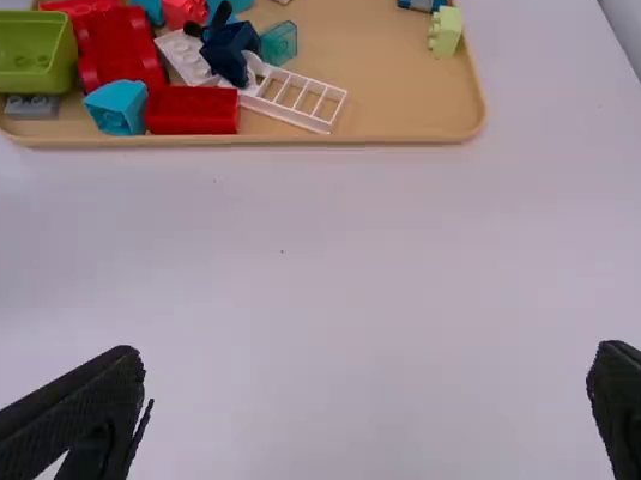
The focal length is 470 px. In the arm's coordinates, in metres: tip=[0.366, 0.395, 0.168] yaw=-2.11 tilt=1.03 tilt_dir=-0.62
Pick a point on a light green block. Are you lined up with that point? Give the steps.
Light green block: pixel (446, 25)
Spot straight below the gripper: (324, 451)
Offset right in the picture: about 0.089 m
Offset up in the picture: about 0.328 m
Picture right, in the arm's axes = (cos(yaw), sin(yaw)) = (cos(-2.11), sin(-2.11)) = (-0.513, -0.858)
Picture up, in the arm's axes = (-sin(yaw), cos(yaw)) = (0.858, -0.513)
Move = offset right * picture right + offset up * picture up = 0.089 * (-0.513, -0.858) + 0.328 * (0.858, -0.513) = (0.236, -0.245) m
New position = tip + move = (0.366, 0.395) + (0.236, -0.245) = (0.602, 0.150) m
Distance to move = sqrt(0.236^2 + (-0.245)^2) = 0.340 m
Lined up (within 0.02 m)? 0.340 >= 0.02, so no
